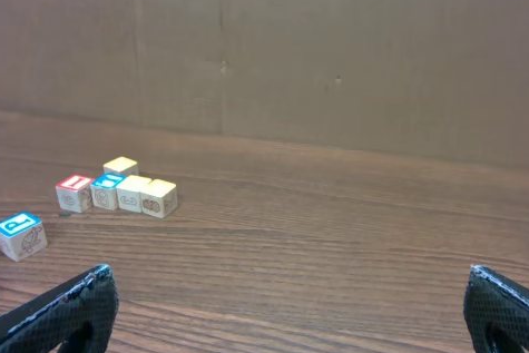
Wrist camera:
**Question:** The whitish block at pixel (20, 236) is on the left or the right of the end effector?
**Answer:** left

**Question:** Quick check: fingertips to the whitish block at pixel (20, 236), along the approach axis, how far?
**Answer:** ~19.8 centimeters

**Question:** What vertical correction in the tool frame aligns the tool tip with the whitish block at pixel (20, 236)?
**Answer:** 13.8 centimeters down

